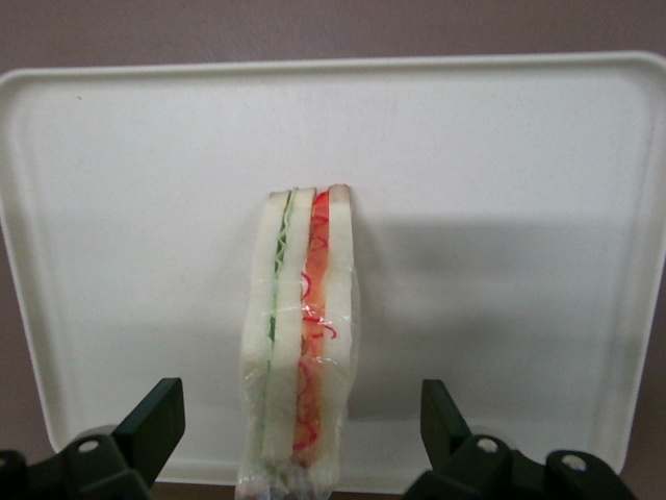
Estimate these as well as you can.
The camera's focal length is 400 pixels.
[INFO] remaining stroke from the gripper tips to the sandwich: 1.3 centimeters
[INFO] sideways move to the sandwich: left 0.3 centimeters
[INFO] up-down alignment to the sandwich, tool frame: up 1.2 centimeters
